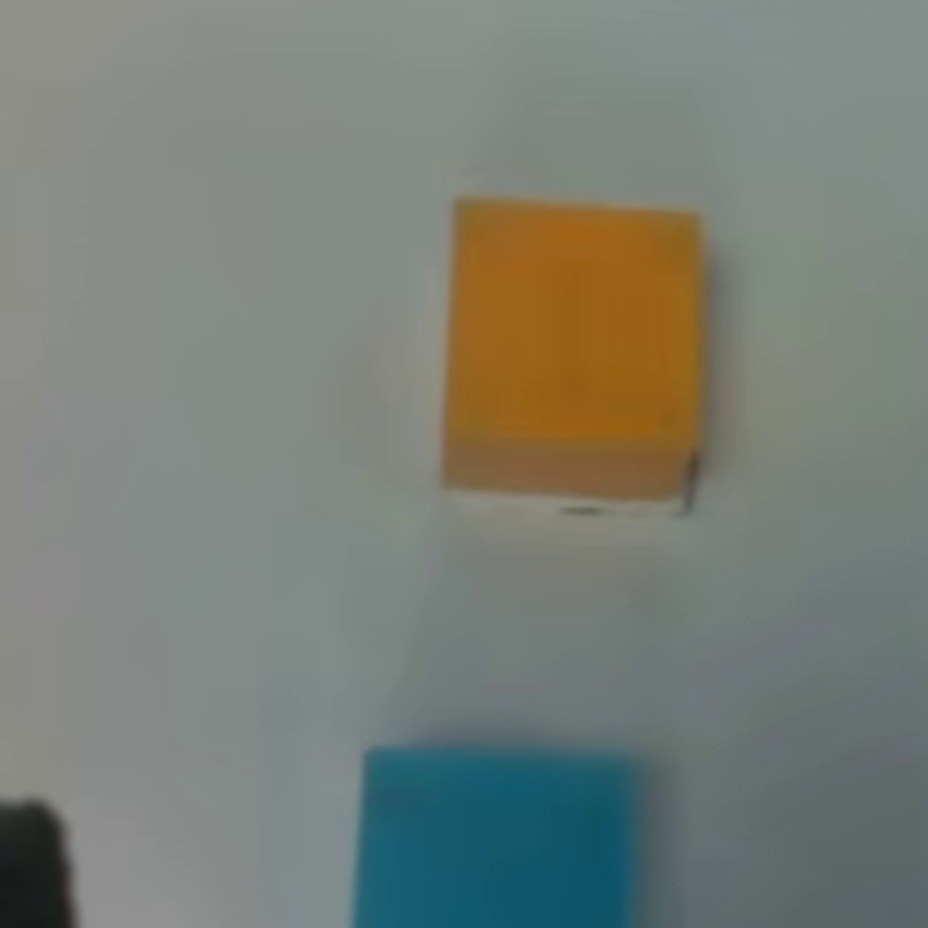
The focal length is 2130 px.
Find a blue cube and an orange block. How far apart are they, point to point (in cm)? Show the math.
Blue cube: pixel (495, 852), depth ≈ 31.5 cm
Orange block: pixel (572, 341), depth ≈ 33.9 cm
Difference in the image plane ≈ 7.6 cm
Depth difference = 33.9 - 31.5 = 2.4 cm
Straight-line distance = √(difference in the image plane² + depth difference²) = √(7.6² + 2.4²) = 8.0 cm
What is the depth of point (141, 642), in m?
0.35
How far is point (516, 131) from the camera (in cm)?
39.3
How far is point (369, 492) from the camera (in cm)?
36.8
